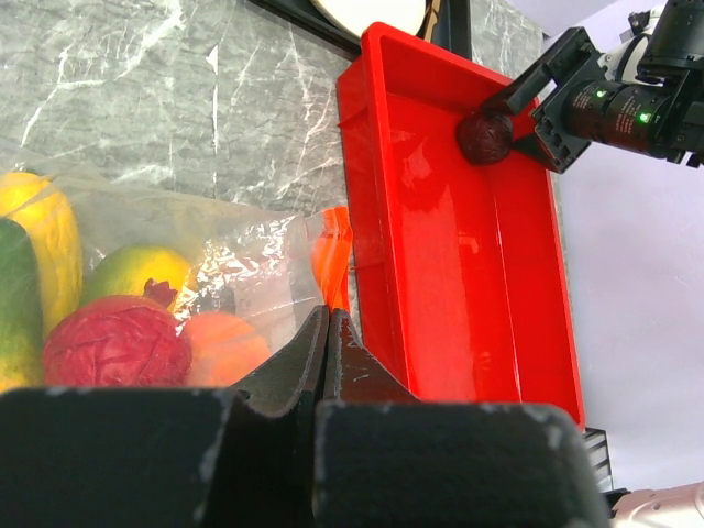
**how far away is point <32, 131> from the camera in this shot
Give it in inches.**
11.0 inches

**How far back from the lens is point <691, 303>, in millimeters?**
617 millimeters

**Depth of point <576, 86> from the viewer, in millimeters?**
418 millimeters

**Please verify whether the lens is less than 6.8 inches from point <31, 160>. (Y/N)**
N

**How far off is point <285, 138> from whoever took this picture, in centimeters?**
40.0 centimeters

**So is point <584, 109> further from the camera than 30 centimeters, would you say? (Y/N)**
Y

